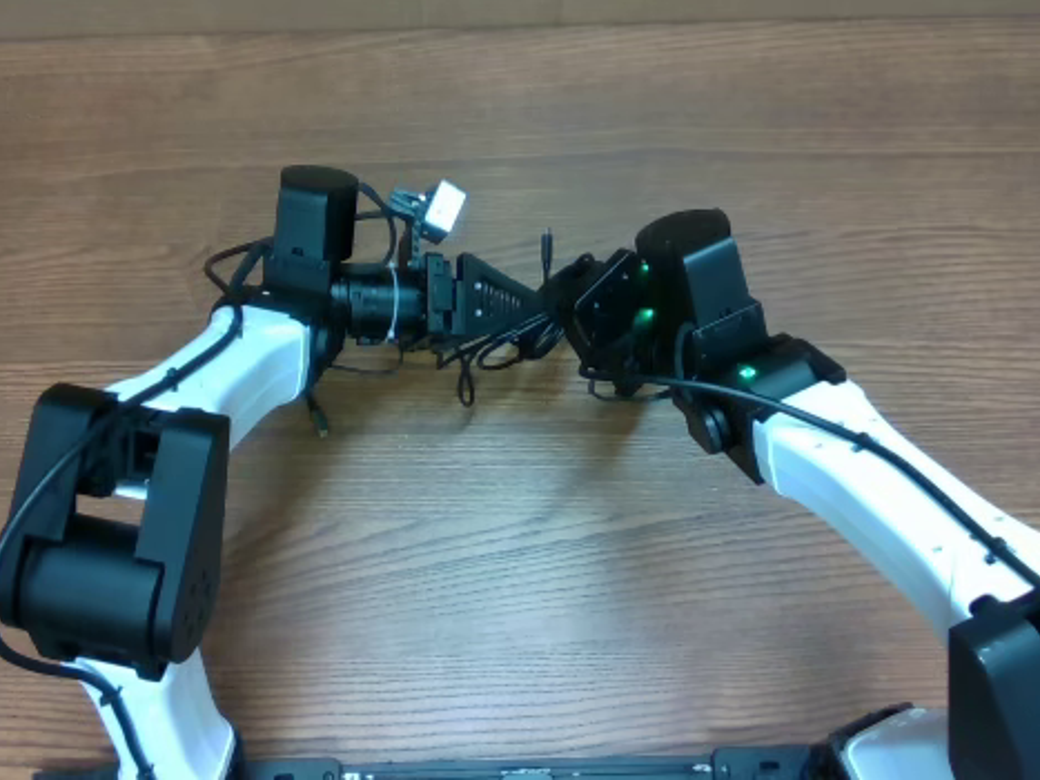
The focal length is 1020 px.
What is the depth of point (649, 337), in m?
0.714
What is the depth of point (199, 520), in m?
0.485
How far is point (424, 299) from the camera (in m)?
0.771
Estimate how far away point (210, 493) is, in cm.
49.4
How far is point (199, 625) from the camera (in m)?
0.518
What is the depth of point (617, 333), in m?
0.733
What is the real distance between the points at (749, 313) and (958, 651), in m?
0.263
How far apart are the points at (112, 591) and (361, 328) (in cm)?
34.0
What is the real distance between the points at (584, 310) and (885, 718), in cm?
34.6
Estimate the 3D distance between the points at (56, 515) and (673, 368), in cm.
39.8
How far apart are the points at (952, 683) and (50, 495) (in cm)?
42.6
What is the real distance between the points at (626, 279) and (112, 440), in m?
0.389
